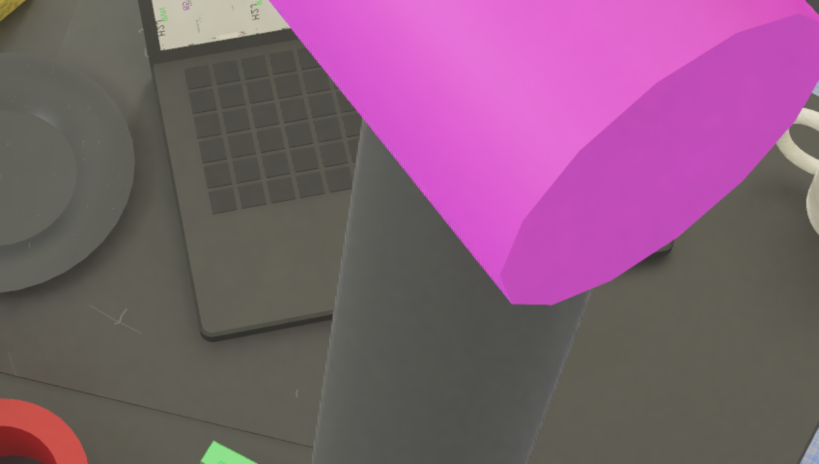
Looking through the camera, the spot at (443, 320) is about 57.2 centimeters away.
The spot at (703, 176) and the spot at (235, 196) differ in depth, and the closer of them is the spot at (703, 176).
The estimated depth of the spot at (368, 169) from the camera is 54.9 centimeters.
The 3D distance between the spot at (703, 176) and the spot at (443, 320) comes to 10.0 centimeters.
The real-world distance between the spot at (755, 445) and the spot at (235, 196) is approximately 36.2 centimeters.
